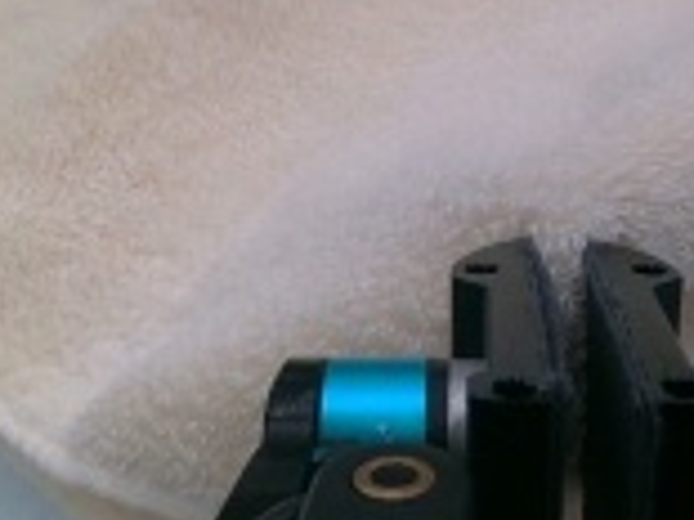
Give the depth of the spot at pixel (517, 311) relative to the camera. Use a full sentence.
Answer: The photo places the spot at pixel (517, 311) at a depth of 9.8cm.
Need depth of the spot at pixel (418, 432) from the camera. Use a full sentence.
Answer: Along the camera's viewing axis, the spot at pixel (418, 432) is 8.6cm out.
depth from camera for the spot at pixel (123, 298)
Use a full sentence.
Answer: The estimated depth of the spot at pixel (123, 298) from the camera is 20.3cm.
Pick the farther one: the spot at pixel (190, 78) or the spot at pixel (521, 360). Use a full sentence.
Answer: Looking at the spot at pixel (190, 78) and the spot at pixel (521, 360), the one further back is the spot at pixel (190, 78).
